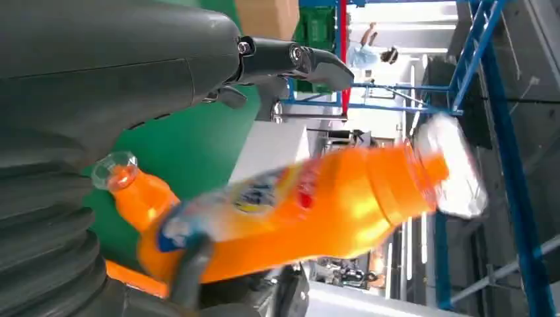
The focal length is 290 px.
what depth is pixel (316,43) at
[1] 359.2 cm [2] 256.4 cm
2

